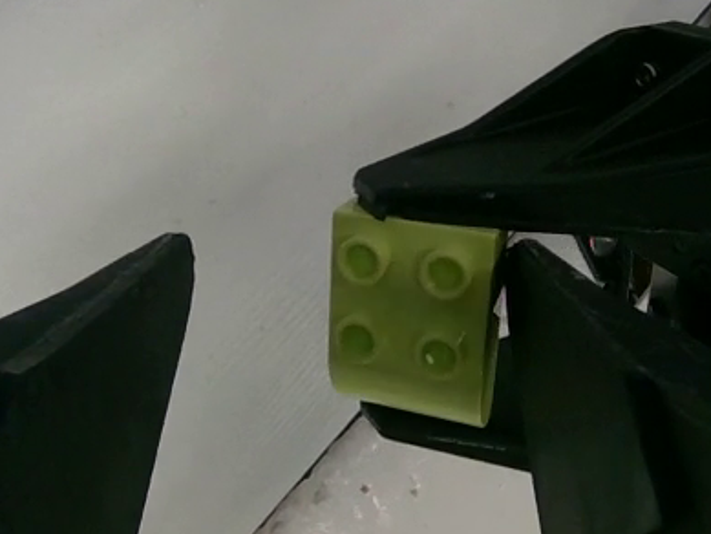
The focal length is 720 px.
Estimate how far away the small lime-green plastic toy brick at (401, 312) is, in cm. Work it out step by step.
Real size: about 3.2 cm
Edges: (329, 306), (495, 322)
Apparent size = sqrt((495 - 329)^2 + (322 - 306)^2) = 167 px
Depth = focal length * real size / apparent size = 720 * 3.2 / 167 = 13.8 cm
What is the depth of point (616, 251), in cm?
46.2
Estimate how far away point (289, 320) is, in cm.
34.2
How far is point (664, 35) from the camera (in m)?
0.159
